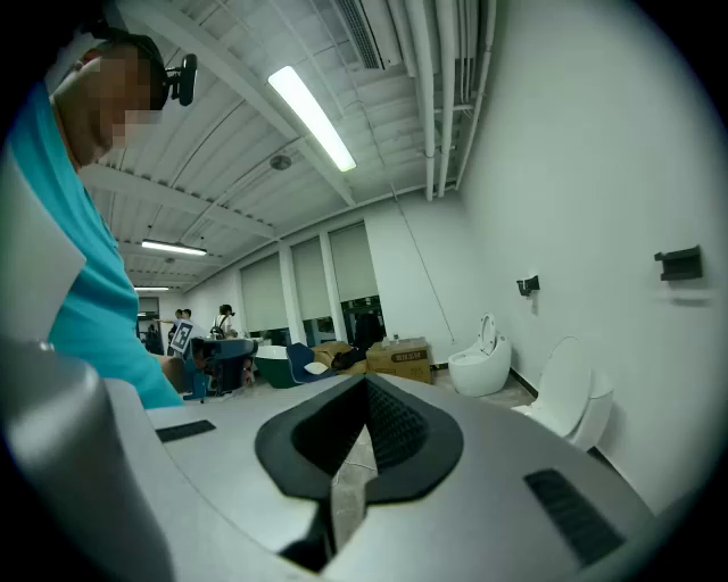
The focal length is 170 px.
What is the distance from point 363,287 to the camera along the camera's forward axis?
2874mm

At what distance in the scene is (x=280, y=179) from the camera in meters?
1.900

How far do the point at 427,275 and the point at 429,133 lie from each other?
173.8 centimetres

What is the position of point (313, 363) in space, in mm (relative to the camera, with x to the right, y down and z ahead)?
(-660, 922, 1999)

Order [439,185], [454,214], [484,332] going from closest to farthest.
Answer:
[484,332] < [439,185] < [454,214]

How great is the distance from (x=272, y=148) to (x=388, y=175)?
5.141 feet

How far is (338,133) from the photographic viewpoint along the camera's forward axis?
45.67 inches

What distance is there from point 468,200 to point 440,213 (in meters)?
0.443

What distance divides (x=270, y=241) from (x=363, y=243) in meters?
1.946

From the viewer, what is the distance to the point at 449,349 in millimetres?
2260

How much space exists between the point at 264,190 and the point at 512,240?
3.011m

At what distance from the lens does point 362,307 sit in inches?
115.11

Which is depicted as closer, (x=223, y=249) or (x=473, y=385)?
(x=473, y=385)

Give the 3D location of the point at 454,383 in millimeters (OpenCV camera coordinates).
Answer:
(928, 999, 1572)

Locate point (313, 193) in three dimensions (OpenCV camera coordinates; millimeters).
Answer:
(-813, -1465, 2385)

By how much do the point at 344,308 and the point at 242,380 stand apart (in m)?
2.758

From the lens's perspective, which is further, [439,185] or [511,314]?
[439,185]

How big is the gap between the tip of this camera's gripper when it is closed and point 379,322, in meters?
2.784

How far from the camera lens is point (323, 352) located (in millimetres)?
2133

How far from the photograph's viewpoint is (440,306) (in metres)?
2.324

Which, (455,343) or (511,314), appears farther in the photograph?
(455,343)

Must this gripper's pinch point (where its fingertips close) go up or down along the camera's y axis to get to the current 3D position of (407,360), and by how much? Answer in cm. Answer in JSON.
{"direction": "down", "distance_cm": 79.9}

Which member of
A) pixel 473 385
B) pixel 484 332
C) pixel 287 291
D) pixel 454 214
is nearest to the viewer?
pixel 473 385

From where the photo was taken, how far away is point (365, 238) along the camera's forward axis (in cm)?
287.2

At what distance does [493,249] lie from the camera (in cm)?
168.8

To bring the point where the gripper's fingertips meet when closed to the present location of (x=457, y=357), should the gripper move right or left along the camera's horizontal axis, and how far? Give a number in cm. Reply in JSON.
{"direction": "right", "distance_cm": 102.4}

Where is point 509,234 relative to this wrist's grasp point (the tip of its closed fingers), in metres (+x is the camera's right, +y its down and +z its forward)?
(1.325, -0.558, 1.180)
